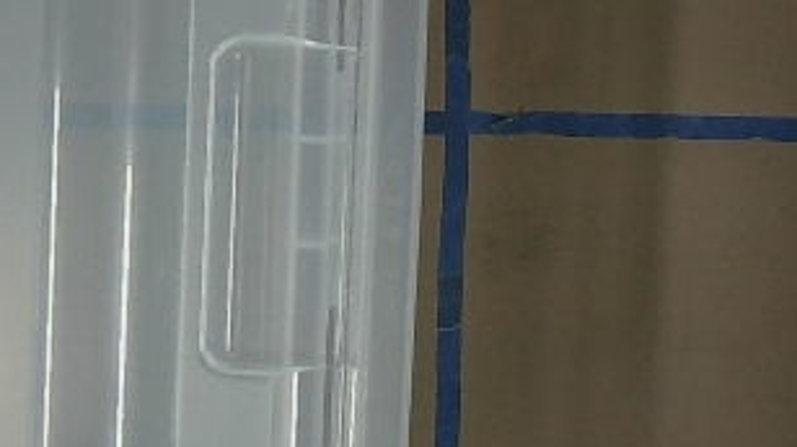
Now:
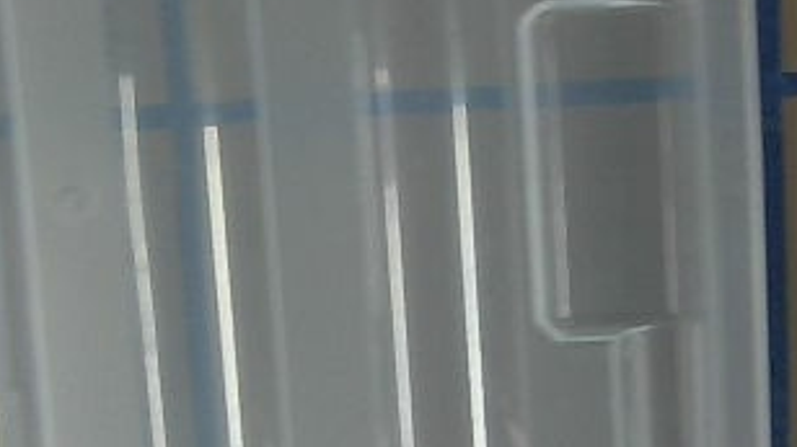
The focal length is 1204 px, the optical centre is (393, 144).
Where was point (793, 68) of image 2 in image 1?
out of view
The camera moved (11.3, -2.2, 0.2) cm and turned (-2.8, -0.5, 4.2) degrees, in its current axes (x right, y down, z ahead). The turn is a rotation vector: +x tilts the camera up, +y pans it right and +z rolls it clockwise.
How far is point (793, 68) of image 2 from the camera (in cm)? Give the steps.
Same point in image 1: out of view, so can't triangulate
Estimated depth ≈ 48.6 cm
